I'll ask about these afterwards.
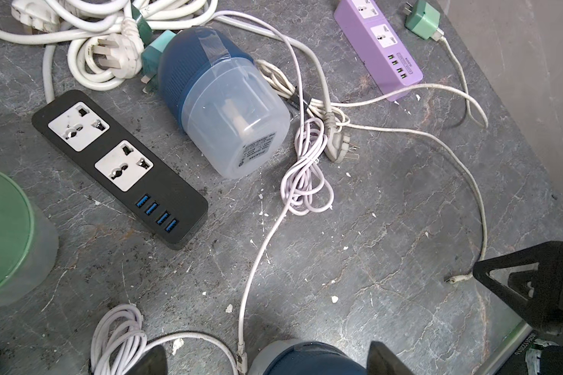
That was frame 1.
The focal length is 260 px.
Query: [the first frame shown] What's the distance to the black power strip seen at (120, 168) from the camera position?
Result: 22.0 cm.
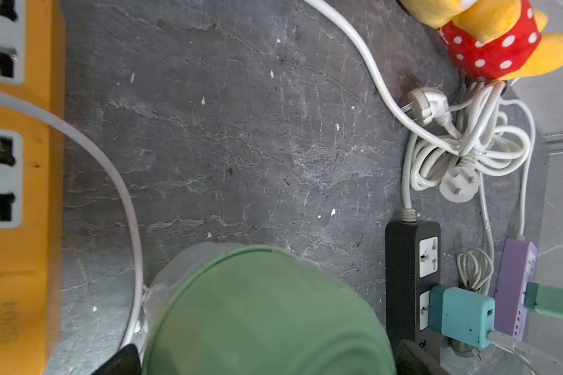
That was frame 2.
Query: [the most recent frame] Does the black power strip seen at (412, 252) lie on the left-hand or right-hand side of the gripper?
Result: Right.
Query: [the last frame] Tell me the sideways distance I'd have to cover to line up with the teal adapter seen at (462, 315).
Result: Right: 17.5 cm.
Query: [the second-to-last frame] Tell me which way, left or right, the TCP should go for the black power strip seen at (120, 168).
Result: Left.
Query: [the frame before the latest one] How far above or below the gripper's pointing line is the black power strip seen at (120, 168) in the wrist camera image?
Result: Up: 2.3 cm.
